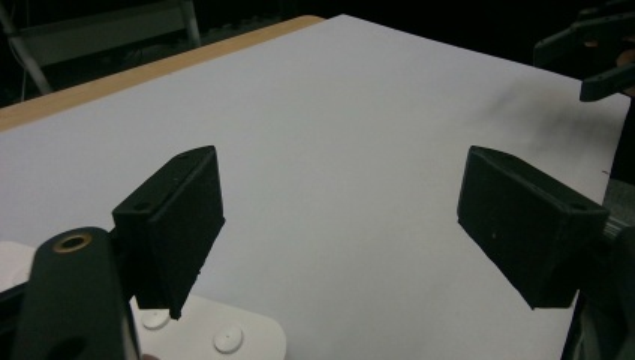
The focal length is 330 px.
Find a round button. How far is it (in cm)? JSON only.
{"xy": [228, 339], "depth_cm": 16.8}
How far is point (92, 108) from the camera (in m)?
0.380
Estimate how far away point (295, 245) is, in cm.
25.2
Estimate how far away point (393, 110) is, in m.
0.409
